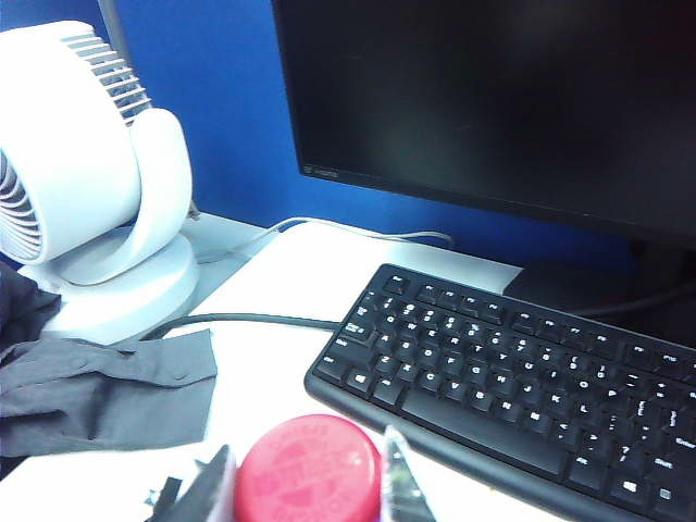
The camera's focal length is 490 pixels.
From the camera's point of view, which is nearer: the grey cloth at 99,392 or the cap at 308,472?
=> The cap.
What's the distance from my viewpoint to the white fan at 77,184 (inches)?
=> 16.5 inches.
Could you figure out which of pixel 339,98 and pixel 385,201 is farther away?
=> Pixel 385,201.
Find the depth of pixel 607,62. (in inches)
=> 10.5 inches.
Please report the distance between the lens and pixel 302,84. (in inches)
=> 14.6 inches.
Tell me which of pixel 175,471 and pixel 327,455 sits nearer to the lens.
=> Pixel 327,455.
